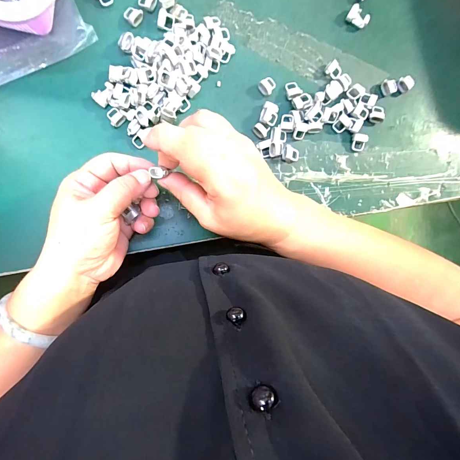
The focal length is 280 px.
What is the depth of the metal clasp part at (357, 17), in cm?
28.8
